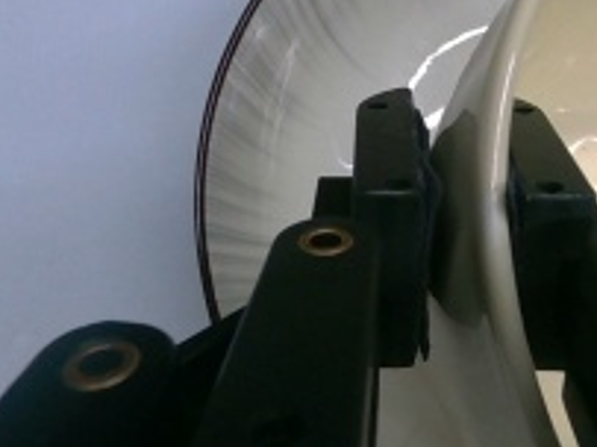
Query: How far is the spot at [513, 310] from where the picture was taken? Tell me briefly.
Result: Approximately 76 millimeters.
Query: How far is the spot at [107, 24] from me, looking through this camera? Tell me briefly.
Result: About 159 millimeters from the camera.
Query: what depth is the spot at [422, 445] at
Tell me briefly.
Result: Close to 127 millimeters.
